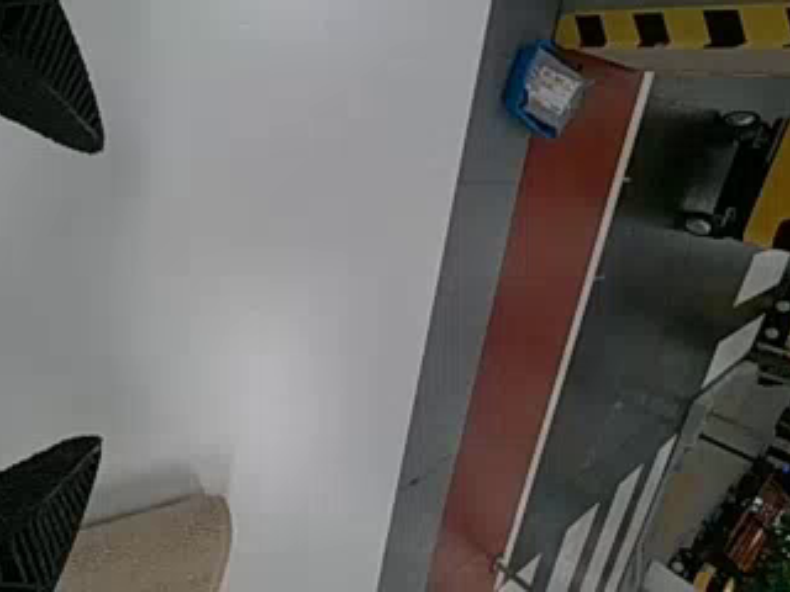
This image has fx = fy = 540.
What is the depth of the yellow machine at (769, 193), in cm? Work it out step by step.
True size ≈ 70.2 cm
Endpoints: (760, 244), (784, 121)
Size in pixels = √((784 - 760)² + (244 - 121)²) = 125 px
Depth = focal length · true size / size in pixels = 540 · 70.2 / 125 = 303.3 cm
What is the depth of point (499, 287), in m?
2.172
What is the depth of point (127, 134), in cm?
25.6
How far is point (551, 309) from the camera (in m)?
2.555
